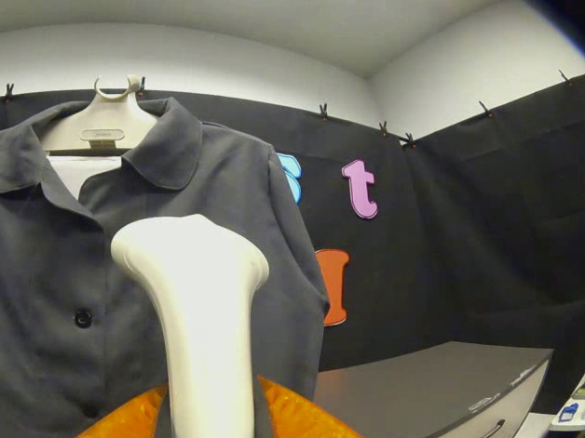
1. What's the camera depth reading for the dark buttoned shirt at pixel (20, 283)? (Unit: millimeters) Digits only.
170
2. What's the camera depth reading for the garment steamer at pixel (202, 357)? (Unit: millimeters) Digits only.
102
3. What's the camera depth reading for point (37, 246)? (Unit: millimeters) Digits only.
189
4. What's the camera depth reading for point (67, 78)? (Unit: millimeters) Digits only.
1328
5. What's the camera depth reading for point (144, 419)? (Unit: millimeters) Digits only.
78
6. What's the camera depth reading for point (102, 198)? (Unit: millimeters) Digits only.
238
